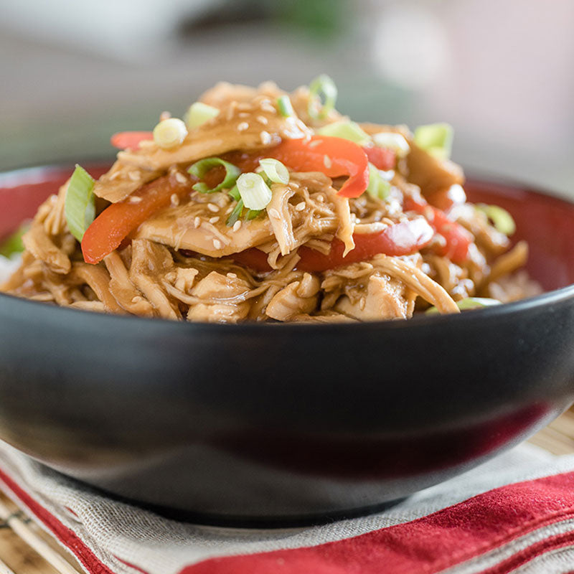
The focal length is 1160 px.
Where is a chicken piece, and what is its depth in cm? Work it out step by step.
Pixel: (224, 135)
Edge pixels: (122, 161), (295, 117)
Apparent size = sqrt((295 - 122)^2 + (161 - 117)^2) = 179 px
Real size: about 5.1 cm
Depth = focal length * real size / apparent size = 1160 * 5.1 / 179 = 33.1 cm
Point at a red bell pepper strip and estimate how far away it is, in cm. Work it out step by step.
Pixel: (361, 252)
Edge pixels: (236, 262), (433, 234)
Apparent size = sqrt((433 - 236)^2 + (262 - 234)^2) = 199 px
Real size: about 5.5 cm
Depth = focal length * real size / apparent size = 1160 * 5.5 / 199 = 32.1 cm
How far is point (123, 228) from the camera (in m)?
0.324
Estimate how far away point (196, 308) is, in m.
0.306
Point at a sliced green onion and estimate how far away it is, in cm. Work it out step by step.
Pixel: (80, 202)
Edge pixels: (78, 240), (81, 167)
Apparent size = sqrt((81 - 78)^2 + (240 - 167)^2) = 73 px
Real size: about 2.1 cm
Depth = focal length * real size / apparent size = 1160 * 2.1 / 73 = 33.4 cm
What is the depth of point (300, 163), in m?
0.332
